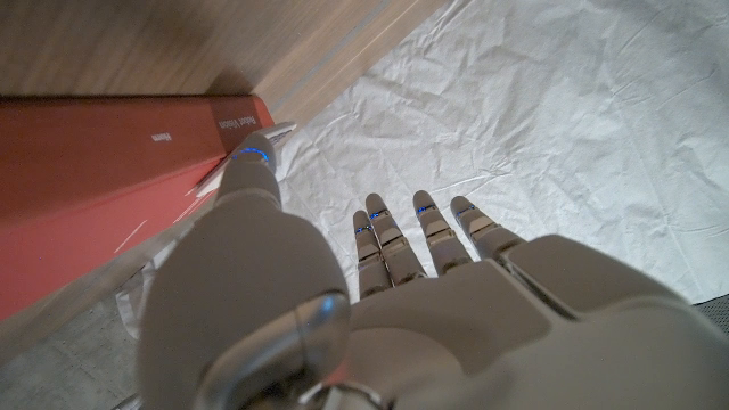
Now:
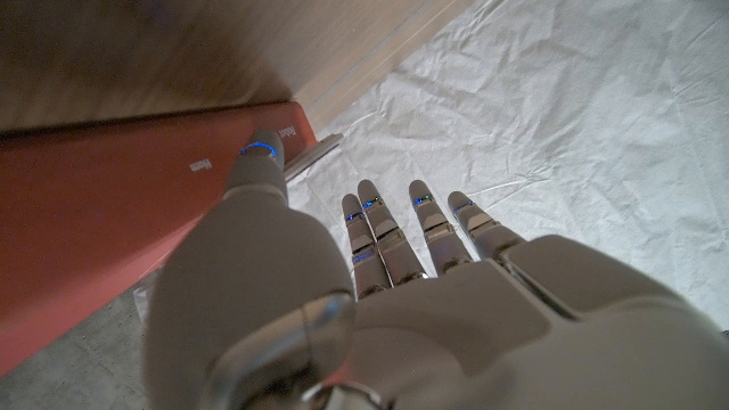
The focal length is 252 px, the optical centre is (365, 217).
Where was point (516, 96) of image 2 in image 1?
[476, 97]
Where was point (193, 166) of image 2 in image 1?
[154, 137]
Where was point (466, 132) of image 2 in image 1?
[433, 131]
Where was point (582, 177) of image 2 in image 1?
[539, 169]
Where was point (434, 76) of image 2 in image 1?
[401, 80]
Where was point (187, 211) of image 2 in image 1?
[148, 170]
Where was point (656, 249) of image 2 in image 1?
[609, 236]
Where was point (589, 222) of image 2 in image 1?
[548, 212]
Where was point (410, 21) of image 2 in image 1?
[361, 27]
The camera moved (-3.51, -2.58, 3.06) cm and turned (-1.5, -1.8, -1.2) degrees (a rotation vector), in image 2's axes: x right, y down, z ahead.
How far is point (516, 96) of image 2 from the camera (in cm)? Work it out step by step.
Match in image 1: (476, 97)
Lens distortion: small, but non-square pixels can throw off triangulation
Depth by eye ≈ 47.2 cm
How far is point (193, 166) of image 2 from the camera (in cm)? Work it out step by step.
Match in image 1: (154, 137)
Lens distortion: small
Without the rotation = (154, 137) rotated by (1.5, 1.8, 1.2) degrees = (167, 128)
Parallax in y = 128 − 166 = -38 px
Pixels from centre = 128 − 217 = -89 px
Depth = (focal length × move down − pixels from centre × move ahead) ÷ parallax = (252 × (-2.58) − (-89) × 3.06) ÷ (-38) = (-650.16 − (-272.34)) ÷ (-38) = -377.82 ÷ (-38) = 9.9 cm
